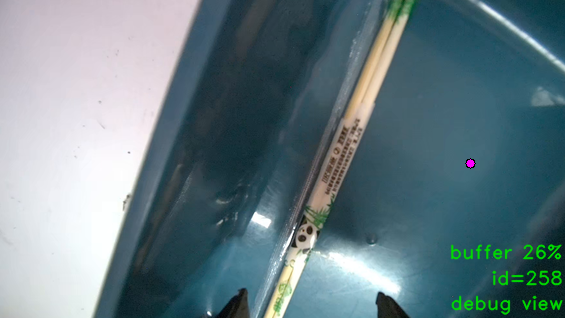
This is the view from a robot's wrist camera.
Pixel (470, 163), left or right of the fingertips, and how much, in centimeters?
right by 7.8
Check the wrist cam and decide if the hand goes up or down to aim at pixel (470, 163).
up
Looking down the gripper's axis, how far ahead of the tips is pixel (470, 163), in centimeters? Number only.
3.7
